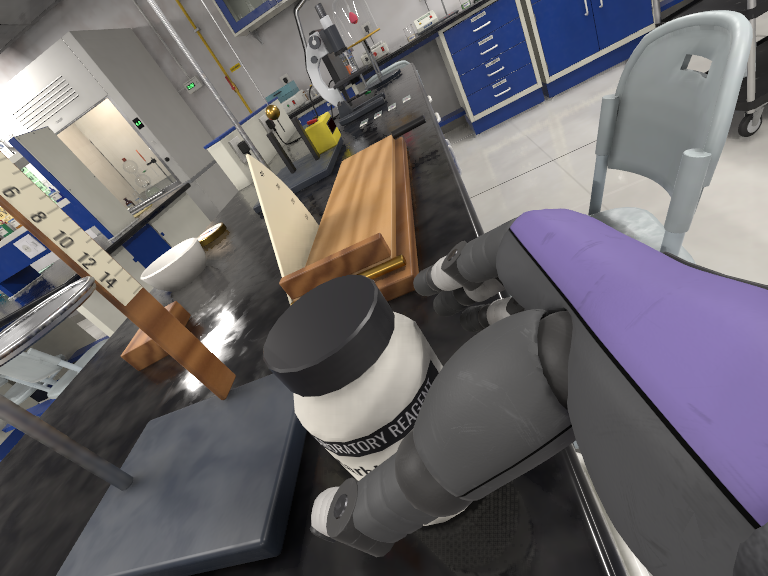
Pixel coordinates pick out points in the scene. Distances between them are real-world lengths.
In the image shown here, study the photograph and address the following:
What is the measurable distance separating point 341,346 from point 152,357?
1.721 ft

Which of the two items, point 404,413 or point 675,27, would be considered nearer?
point 404,413

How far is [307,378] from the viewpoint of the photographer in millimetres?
152

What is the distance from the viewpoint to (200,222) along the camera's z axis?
300.0 cm

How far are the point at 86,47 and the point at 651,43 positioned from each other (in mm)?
3687

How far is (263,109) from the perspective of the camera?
5.736 ft

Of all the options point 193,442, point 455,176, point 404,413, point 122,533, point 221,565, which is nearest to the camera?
point 404,413

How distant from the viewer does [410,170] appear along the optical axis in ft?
2.21

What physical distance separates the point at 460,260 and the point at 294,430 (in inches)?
7.99

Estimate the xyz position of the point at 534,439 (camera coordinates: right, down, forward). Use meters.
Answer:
(0.030, 0.030, 0.078)

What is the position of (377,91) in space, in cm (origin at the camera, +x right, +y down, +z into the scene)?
(-2.8, -84.5, 168.2)

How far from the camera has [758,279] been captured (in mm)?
1197

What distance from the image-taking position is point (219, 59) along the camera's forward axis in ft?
11.78

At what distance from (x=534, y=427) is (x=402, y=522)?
0.05m

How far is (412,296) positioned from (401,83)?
4.570 ft

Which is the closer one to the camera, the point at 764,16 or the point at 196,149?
the point at 764,16

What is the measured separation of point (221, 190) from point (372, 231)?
3777mm

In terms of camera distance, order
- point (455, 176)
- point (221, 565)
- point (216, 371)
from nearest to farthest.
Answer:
point (221, 565)
point (216, 371)
point (455, 176)

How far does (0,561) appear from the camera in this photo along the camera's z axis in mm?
374

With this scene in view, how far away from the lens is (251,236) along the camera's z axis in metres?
0.85

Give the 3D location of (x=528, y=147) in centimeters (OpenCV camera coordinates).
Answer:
(100.5, -97.7, 272.0)

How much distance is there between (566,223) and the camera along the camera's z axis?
0.336 ft

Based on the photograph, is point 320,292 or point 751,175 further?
point 751,175
